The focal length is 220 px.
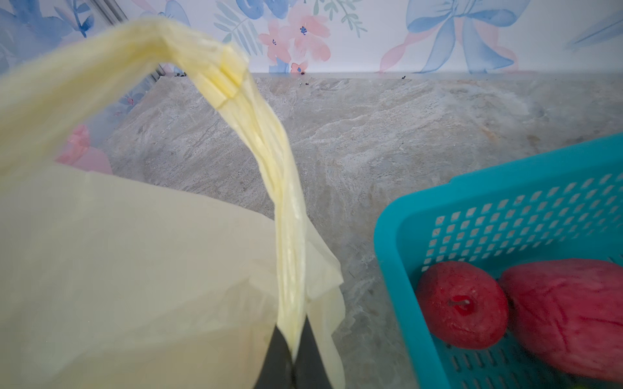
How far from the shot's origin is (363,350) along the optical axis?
0.203 meters

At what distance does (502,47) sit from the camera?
31.6 centimetres

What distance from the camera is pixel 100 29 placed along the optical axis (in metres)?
0.491

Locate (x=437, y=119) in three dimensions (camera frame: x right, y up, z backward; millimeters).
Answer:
(205, 102, -319)

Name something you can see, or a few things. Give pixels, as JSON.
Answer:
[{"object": "bag handle", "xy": [284, 195]}]

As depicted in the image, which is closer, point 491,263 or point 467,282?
point 467,282

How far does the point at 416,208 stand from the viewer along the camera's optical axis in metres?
0.156

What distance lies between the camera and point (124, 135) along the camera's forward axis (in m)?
0.477

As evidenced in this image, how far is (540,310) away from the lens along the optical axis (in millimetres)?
146

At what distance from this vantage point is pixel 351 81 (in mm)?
406

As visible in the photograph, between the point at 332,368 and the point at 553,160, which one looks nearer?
the point at 553,160

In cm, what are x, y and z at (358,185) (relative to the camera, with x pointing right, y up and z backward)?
(8.0, 1.1, -29.3)

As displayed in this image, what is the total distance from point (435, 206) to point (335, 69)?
0.363 metres

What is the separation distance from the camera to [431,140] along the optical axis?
30.3cm

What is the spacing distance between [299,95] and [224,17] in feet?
0.693

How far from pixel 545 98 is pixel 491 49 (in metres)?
0.096

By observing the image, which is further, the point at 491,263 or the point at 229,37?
the point at 229,37

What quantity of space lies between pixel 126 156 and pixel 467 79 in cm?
62.9
